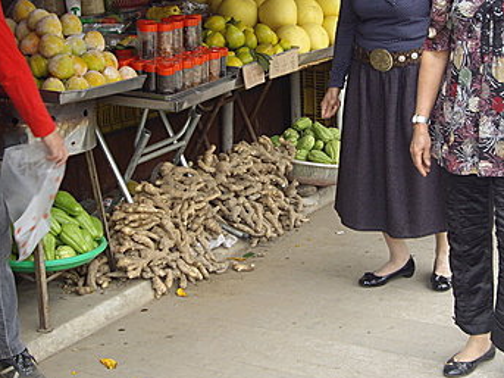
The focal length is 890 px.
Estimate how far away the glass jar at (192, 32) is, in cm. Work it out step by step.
Opposite edges: (192, 14), (193, 50)
Physical span ≈ 17.0 cm
Span in the image = √((193 - 192)² + (50 - 14)²) = 36 px
Distance = focal length × physical span / span in the image = 890 × 17.0 / 36 = 420.3 cm
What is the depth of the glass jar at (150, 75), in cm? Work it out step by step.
Opposite edges: (150, 59), (150, 91)
Physical span ≈ 14.3 cm
Span in the image = 91 - 59 = 32 px
Distance = focal length × physical span / span in the image = 890 × 14.3 / 32 = 397.7 cm
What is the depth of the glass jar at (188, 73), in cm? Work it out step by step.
Opposite edges: (187, 54), (188, 88)
Physical span ≈ 15.3 cm
Span in the image = √((188 - 187)² + (88 - 54)²) = 34 px
Distance = focal length × physical span / span in the image = 890 × 15.3 / 34 = 400.5 cm
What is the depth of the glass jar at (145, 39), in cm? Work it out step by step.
Opposite edges: (146, 19), (147, 59)
Physical span ≈ 17.9 cm
Span in the image = √((147 - 146)² + (59 - 19)²) = 40 px
Distance = focal length × physical span / span in the image = 890 × 17.9 / 40 = 398.3 cm
